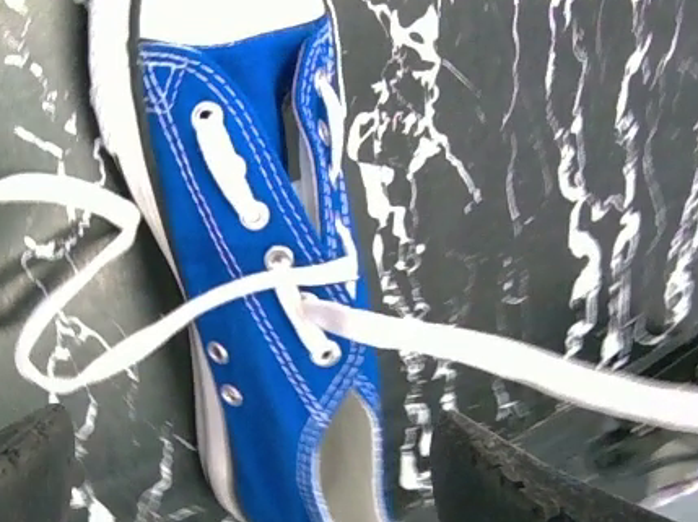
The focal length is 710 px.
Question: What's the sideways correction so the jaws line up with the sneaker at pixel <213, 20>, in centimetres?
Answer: 1.2 centimeters left

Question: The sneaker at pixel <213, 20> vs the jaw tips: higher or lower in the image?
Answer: higher

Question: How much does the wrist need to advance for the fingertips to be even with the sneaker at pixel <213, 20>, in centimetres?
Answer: 12.4 centimeters

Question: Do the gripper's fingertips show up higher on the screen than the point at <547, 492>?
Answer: yes

